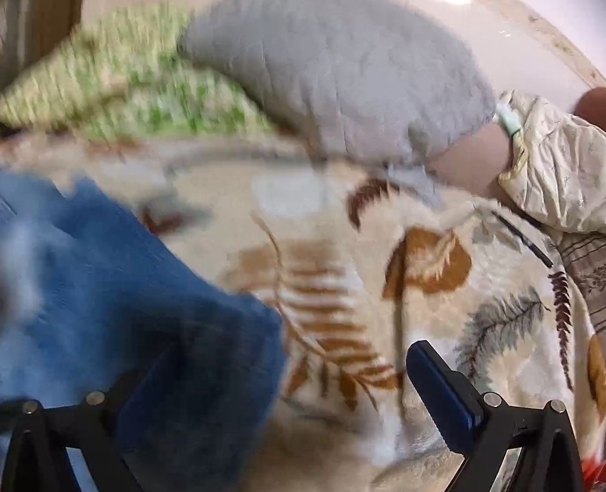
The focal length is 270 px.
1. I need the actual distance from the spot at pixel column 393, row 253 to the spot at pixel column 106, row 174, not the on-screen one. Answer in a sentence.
The vector from the spot at pixel column 393, row 253 to the spot at pixel column 106, row 174 has a length of 13.4 inches.
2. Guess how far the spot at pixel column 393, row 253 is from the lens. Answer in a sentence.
From the look of it, the spot at pixel column 393, row 253 is 10.2 inches from the camera.
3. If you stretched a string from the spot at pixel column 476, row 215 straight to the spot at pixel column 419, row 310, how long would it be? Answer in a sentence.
The direct distance between the spot at pixel column 476, row 215 and the spot at pixel column 419, row 310 works out to 11.0 inches.
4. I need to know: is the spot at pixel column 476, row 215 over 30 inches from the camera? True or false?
false
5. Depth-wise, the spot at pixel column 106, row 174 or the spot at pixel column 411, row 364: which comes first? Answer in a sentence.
When the spot at pixel column 106, row 174 and the spot at pixel column 411, row 364 are compared by distance to the camera, the closer is the spot at pixel column 411, row 364.
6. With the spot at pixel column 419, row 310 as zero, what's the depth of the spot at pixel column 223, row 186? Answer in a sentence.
The offset in depth of the spot at pixel column 223, row 186 relative to the spot at pixel column 419, row 310 is 3.1 inches.
